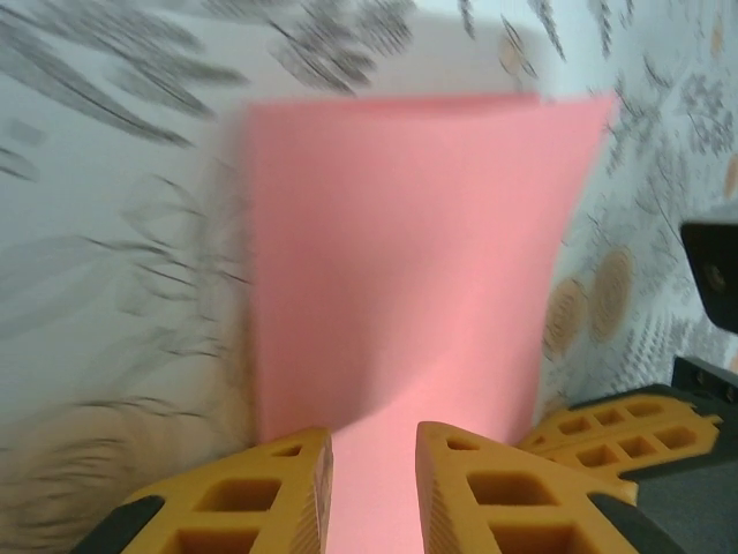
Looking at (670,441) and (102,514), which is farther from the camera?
(670,441)

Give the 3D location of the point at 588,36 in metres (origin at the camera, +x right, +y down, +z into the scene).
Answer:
(0.068, -0.073, 0.137)

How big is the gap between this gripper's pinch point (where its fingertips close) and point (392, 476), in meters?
0.024

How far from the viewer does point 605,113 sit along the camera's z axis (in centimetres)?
15.3

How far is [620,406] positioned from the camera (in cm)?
15.8

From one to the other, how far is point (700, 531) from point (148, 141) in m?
0.157

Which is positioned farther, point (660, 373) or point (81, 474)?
point (660, 373)

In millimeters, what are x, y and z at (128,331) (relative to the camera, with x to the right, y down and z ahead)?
(-34, 8, 66)

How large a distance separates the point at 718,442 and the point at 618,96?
4.51 inches

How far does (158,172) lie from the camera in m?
0.065

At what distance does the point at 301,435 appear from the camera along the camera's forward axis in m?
0.084

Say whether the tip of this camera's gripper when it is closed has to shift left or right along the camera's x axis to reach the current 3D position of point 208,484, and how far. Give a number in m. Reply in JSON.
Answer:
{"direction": "left", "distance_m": 0.026}

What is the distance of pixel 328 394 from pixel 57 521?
48mm

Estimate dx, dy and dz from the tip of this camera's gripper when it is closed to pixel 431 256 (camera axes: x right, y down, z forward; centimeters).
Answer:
(1.4, -4.0, 1.3)

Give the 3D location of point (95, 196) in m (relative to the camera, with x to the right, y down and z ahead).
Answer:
(-0.036, -0.011, 0.060)

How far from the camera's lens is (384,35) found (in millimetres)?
86

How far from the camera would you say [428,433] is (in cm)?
8.5

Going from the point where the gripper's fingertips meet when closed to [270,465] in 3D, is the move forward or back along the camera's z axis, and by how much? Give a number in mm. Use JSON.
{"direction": "back", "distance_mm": 21}

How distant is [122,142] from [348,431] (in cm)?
7.1

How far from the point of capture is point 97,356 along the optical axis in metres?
0.064

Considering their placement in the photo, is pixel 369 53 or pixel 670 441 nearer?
pixel 369 53

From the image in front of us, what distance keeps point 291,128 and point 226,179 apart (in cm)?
1.5

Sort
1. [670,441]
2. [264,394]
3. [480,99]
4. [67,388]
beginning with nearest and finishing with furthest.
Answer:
[67,388], [264,394], [480,99], [670,441]

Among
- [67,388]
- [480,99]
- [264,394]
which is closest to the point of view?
[67,388]

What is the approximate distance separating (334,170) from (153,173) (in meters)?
0.032

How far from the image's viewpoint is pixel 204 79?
0.218 ft

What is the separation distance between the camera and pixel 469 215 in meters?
0.113
